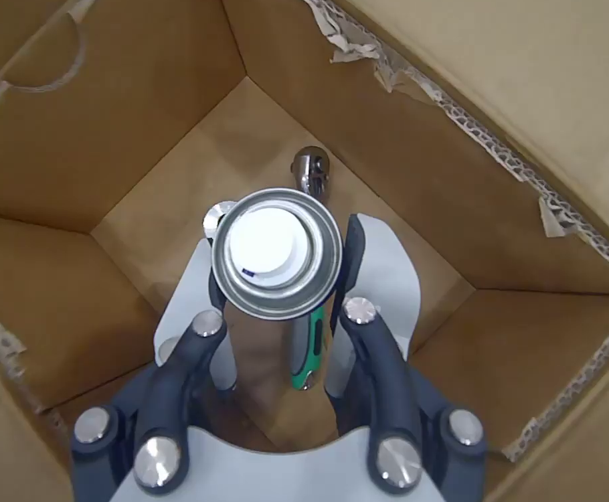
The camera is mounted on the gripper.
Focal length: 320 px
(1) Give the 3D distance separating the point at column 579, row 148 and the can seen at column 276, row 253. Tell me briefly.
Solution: Estimated: 4.9in.
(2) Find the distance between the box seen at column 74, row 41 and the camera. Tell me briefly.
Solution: 6.3in or so.
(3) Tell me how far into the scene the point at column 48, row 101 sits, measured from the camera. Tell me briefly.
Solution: Estimated at 6.9in.
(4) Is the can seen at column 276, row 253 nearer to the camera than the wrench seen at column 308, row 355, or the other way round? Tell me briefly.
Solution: That's the can.
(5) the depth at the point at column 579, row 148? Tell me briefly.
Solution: The camera is 4.8in from the point at column 579, row 148.
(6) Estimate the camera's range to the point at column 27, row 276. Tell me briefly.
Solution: I'd estimate 7.6in.
